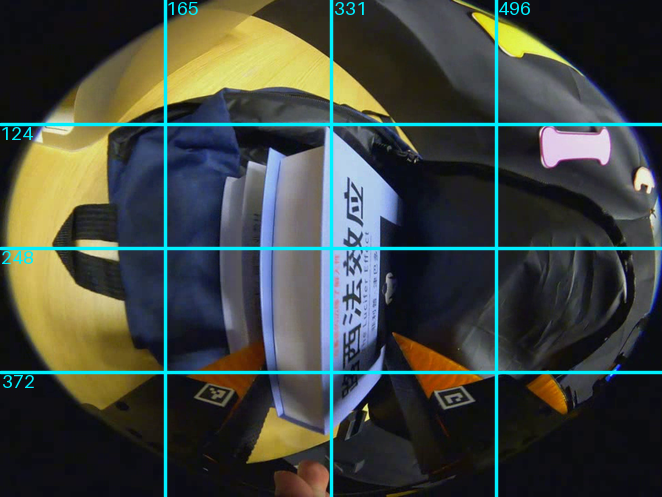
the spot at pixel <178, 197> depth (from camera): 11.7 cm
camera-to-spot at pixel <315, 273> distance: 7.4 cm
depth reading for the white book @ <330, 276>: 7.8 cm
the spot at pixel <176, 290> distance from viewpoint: 12.1 cm
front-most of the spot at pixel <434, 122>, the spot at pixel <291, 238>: The spot at pixel <291, 238>
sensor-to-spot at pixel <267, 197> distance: 8.1 cm
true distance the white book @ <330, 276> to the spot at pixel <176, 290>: 11.6 cm
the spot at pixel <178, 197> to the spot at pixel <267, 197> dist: 8.6 cm
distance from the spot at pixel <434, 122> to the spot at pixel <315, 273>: 50.4 cm
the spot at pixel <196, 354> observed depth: 12.4 cm
